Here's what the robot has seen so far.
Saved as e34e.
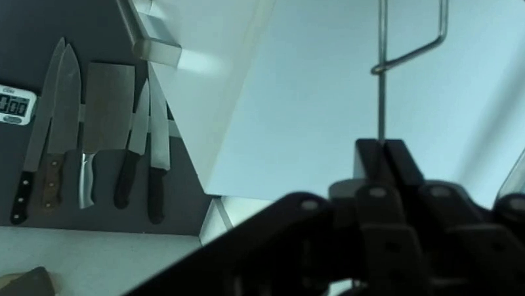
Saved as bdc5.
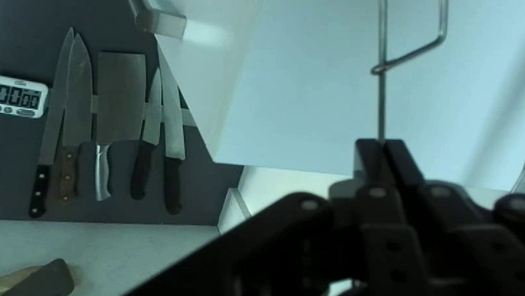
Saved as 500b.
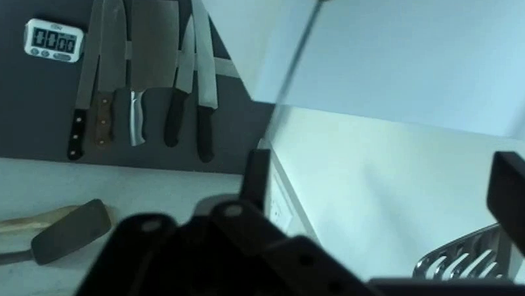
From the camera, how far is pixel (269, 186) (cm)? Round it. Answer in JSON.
{"value_cm": 98}

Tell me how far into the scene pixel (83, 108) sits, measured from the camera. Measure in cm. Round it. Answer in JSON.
{"value_cm": 89}

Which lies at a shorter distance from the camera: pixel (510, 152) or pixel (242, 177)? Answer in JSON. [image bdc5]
{"value": "pixel (510, 152)"}

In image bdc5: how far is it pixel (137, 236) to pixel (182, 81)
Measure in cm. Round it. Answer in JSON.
{"value_cm": 68}

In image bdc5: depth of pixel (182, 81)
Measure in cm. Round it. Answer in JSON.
{"value_cm": 35}

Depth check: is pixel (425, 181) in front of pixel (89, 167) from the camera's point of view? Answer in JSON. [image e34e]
{"value": true}

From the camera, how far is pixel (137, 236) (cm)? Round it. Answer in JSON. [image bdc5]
{"value_cm": 97}

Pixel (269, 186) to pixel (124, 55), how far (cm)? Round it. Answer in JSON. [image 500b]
{"value_cm": 37}

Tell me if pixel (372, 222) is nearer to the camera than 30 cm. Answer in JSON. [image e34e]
{"value": true}

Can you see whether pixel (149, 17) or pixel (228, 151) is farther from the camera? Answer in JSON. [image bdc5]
{"value": "pixel (149, 17)"}

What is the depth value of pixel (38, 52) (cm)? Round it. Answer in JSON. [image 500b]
{"value_cm": 81}

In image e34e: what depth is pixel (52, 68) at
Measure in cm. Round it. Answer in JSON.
{"value_cm": 81}

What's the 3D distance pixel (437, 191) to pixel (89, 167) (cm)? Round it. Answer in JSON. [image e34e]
{"value_cm": 88}

